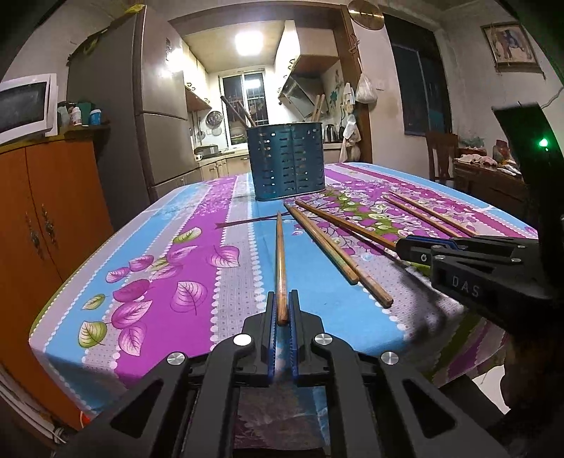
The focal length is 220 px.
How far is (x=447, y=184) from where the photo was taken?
158.5cm

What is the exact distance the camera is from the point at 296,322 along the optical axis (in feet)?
0.304

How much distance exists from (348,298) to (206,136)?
3.744 m

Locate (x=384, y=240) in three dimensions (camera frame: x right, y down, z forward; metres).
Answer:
(0.107, 0.001, 0.206)

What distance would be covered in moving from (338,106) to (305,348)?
2.299 meters

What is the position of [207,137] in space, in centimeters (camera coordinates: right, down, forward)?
(-123.8, -171.0, 319.2)

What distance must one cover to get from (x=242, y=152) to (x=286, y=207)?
3072mm

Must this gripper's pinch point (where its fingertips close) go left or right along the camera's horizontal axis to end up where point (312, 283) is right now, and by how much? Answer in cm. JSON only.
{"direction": "right", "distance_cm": 2.6}

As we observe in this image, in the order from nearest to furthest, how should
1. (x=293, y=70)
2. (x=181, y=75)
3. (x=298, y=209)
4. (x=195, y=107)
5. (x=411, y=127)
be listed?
1. (x=298, y=209)
2. (x=181, y=75)
3. (x=411, y=127)
4. (x=293, y=70)
5. (x=195, y=107)

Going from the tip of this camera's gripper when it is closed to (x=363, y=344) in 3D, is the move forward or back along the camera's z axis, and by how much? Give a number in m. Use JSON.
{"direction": "back", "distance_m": 0.020}

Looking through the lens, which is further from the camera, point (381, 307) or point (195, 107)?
point (195, 107)

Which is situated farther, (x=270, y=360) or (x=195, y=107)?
(x=195, y=107)

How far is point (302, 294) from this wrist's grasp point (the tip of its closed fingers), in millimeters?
35

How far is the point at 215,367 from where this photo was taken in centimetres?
6.3

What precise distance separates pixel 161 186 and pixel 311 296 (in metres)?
0.971

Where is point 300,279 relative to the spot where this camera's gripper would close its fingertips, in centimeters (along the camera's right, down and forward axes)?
(1.6, -0.2, 4.7)

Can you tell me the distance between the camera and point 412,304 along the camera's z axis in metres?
0.130

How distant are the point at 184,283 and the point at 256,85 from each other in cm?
398.6

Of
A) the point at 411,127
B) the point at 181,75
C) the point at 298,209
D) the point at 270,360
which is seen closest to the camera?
the point at 270,360

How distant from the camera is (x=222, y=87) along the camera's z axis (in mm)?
2956

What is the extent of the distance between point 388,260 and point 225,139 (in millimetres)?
3690

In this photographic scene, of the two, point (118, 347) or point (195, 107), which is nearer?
point (118, 347)

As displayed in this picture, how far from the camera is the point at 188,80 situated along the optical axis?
1751mm

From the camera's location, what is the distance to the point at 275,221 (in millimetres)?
305

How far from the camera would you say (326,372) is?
0.066 meters

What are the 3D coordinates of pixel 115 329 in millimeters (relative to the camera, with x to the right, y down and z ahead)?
(-139, 76, 131)

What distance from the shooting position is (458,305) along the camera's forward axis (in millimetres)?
115
